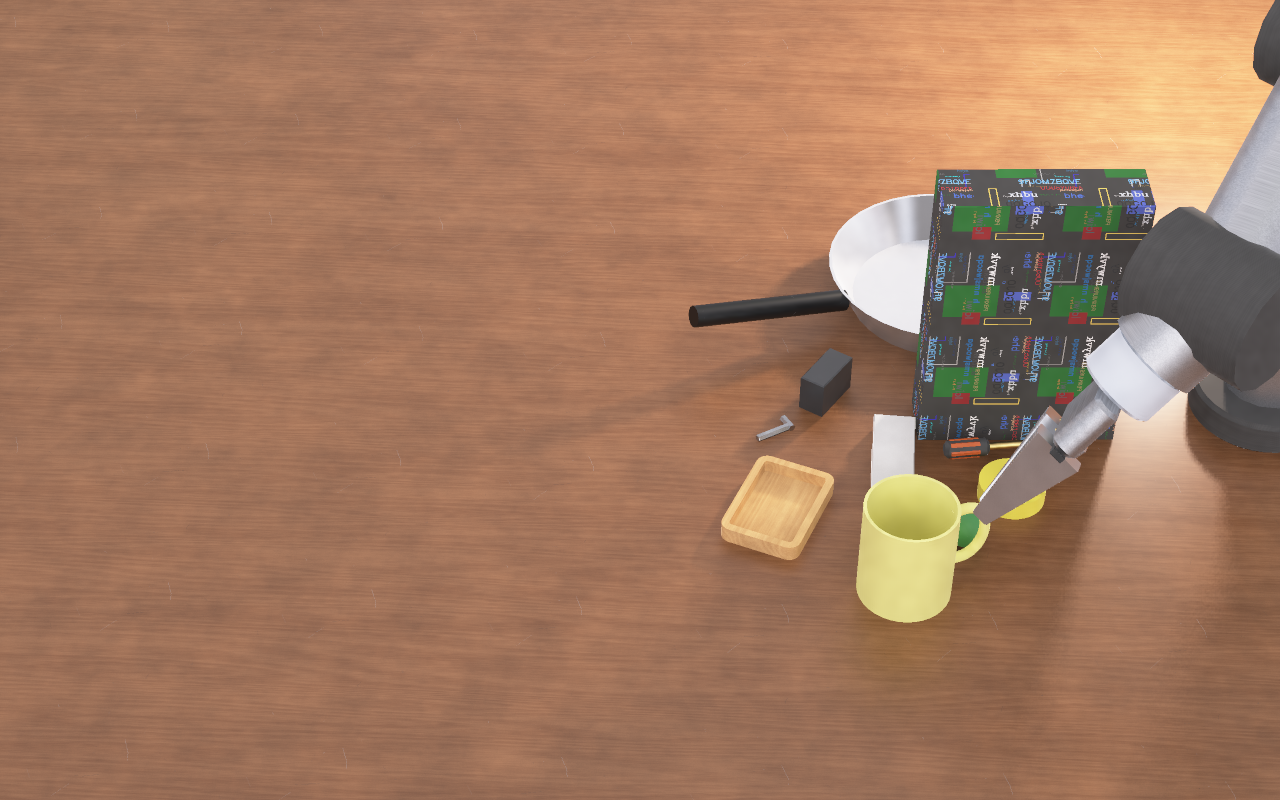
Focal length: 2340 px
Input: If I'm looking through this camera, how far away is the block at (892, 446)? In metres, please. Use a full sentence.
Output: Seen from the camera, the block at (892, 446) lies at a depth of 2.24 m.
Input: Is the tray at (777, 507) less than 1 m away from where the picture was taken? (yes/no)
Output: no
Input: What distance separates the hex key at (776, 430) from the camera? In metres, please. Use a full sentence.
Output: The distance between the lens and the hex key at (776, 430) is 2.28 m.
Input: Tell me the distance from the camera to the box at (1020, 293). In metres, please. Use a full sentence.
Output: The distance between the lens and the box at (1020, 293) is 2.16 m.
